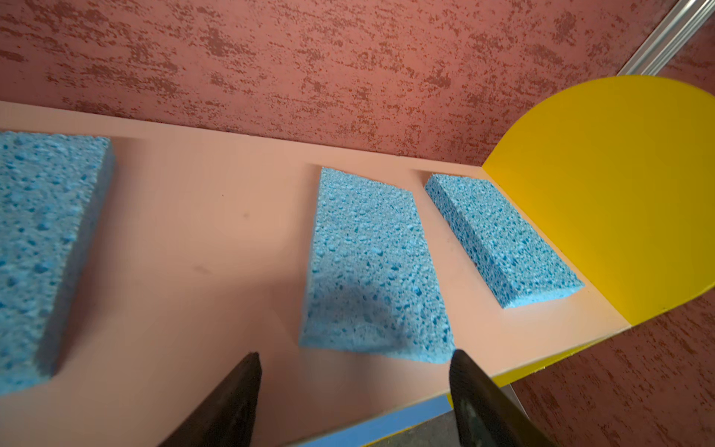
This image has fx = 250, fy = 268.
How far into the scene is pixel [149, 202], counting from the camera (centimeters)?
around 14.0 cm
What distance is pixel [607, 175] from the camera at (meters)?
around 0.214 m
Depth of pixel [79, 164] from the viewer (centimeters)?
around 12.4 cm
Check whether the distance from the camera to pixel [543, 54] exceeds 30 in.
no
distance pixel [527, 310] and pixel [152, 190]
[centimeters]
around 25.0 cm
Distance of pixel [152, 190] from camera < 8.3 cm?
no
